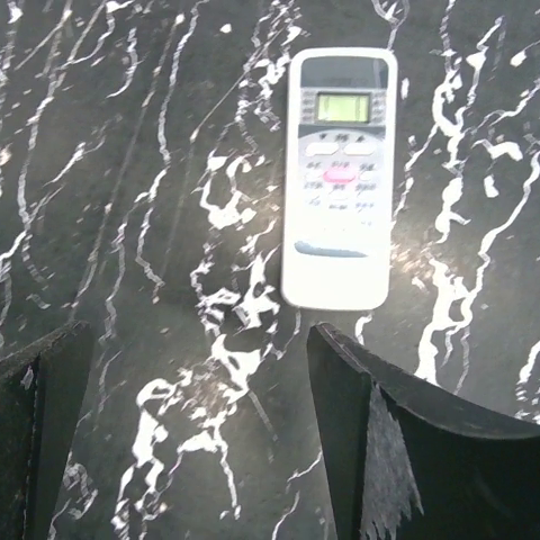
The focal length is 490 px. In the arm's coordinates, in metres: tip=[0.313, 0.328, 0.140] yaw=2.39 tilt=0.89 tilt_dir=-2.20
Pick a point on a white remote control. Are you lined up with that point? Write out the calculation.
White remote control: pixel (342, 79)
Going straight down, the gripper lands at: (238, 308)
Offset right in the picture ~ 0.056 m
Offset up in the picture ~ 0.118 m
Picture right, in the arm's axes = (cos(yaw), sin(yaw)) = (cos(2.39), sin(2.39)) = (-0.731, 0.683)
Picture up, in the arm's axes = (-sin(yaw), cos(yaw)) = (-0.683, -0.731)
Move = offset right * picture right + offset up * picture up = 0.056 * (-0.731, 0.683) + 0.118 * (-0.683, -0.731) = (-0.122, -0.048) m
Goal = tip + move = (0.313, 0.328) + (-0.122, -0.048) = (0.191, 0.280) m
Distance to move = sqrt((-0.122)**2 + (-0.048)**2) = 0.131 m
Lined up (within 0.02 m)? 0.131 >= 0.02, so no
